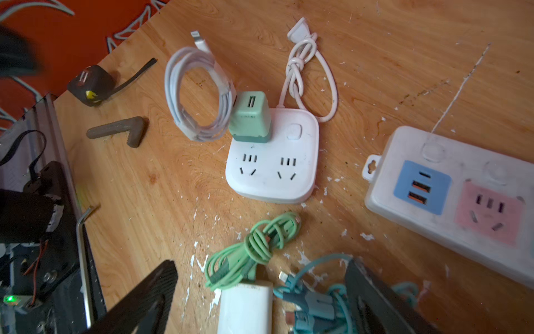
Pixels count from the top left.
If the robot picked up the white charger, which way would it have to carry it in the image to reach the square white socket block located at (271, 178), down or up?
up
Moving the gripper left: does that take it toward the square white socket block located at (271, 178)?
no
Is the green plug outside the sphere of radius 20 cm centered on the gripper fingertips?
no
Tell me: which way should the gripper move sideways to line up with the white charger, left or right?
left
